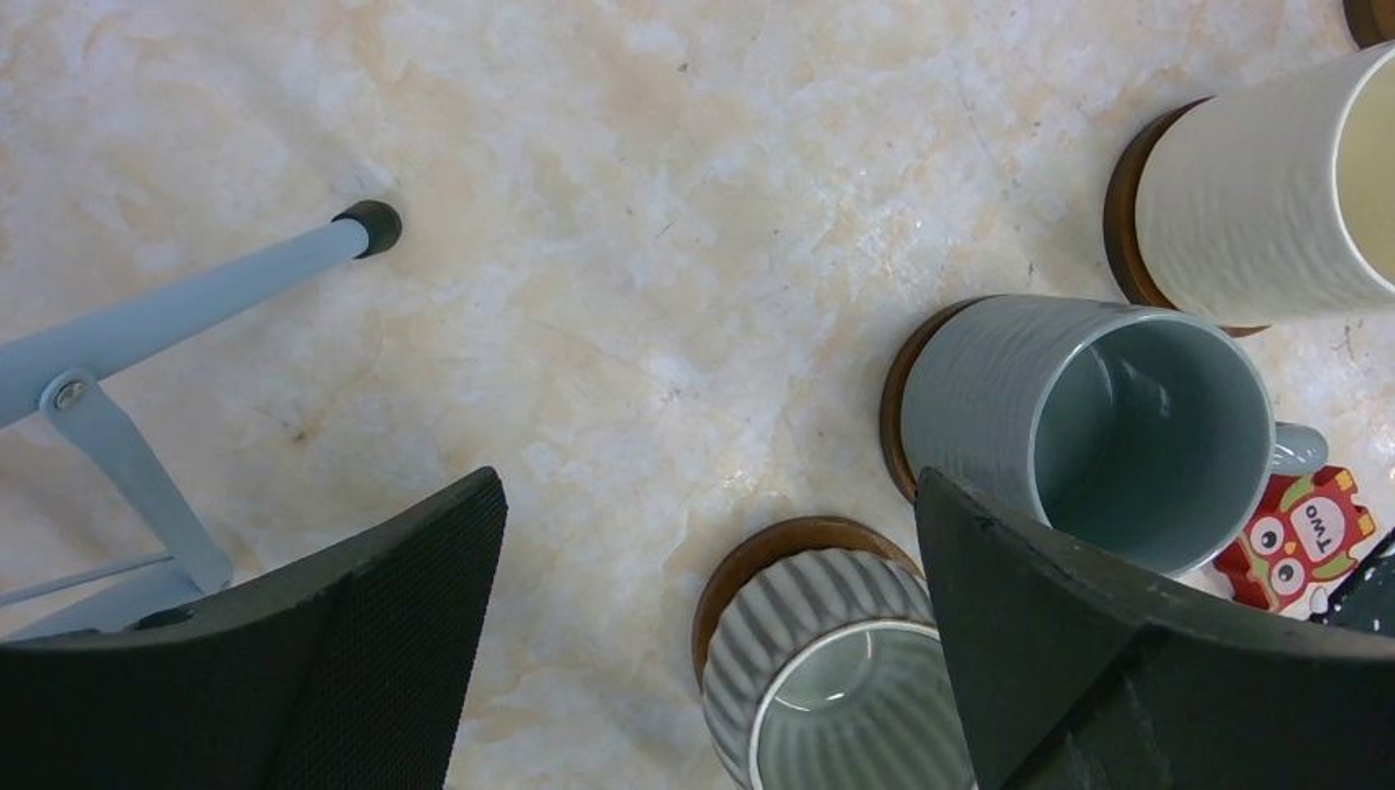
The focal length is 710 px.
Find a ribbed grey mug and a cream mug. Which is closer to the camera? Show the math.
Ribbed grey mug: pixel (1088, 407), depth: about 31.0 cm
Cream mug: pixel (1265, 188), depth: about 25.0 cm
Depths: 25.0 < 31.0
Closer: cream mug
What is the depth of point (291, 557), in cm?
28.3
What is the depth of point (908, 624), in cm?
22.9
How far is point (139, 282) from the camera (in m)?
0.27
